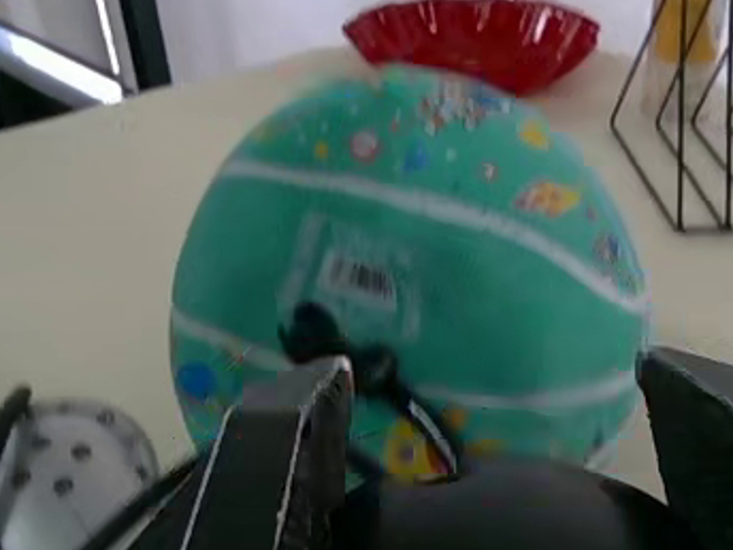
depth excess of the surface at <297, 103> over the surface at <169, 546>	21.9 cm.
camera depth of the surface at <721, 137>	64.5 cm.
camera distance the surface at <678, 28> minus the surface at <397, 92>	39.4 cm.
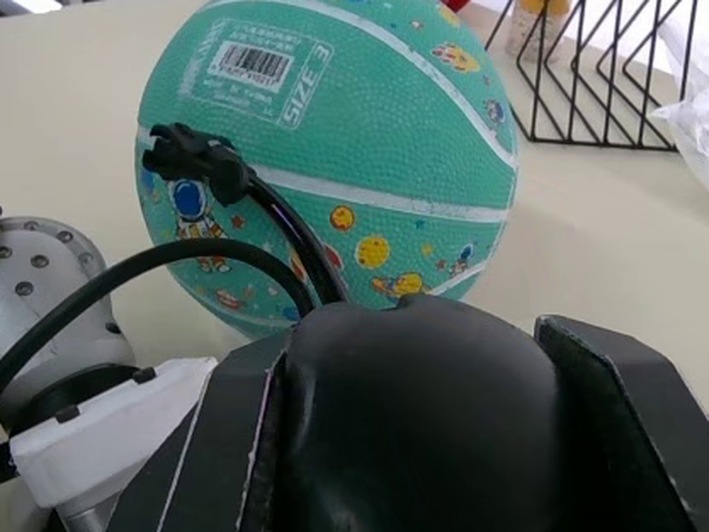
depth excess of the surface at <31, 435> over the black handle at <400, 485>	9.5 cm.
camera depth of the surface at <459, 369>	7.0 cm.
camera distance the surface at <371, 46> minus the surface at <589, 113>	-35.7 cm.
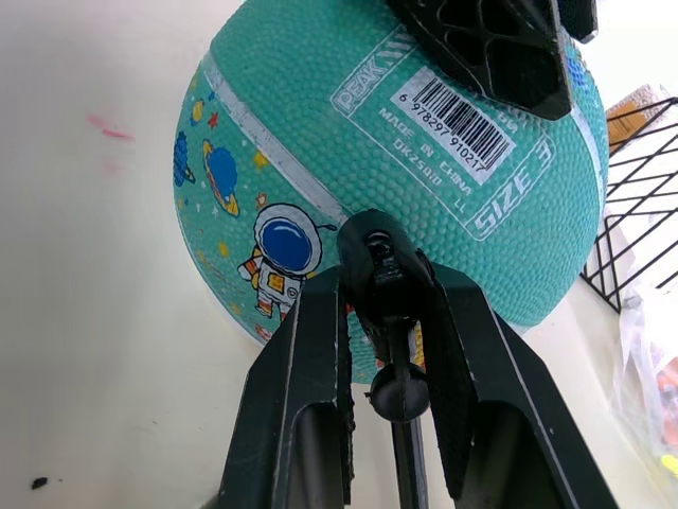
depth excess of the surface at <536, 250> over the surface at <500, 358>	4.8 cm.
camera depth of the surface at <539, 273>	11.6 cm.
